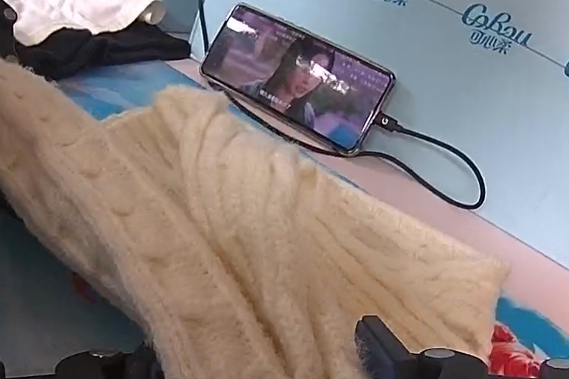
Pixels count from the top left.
**width of the phone at (x=293, y=73)? Report lengths in millimetres. Digits only.**
74

**Which would the camera see as farther away: the phone at (x=293, y=73) or the light blue box at (x=551, y=33)?**
phone

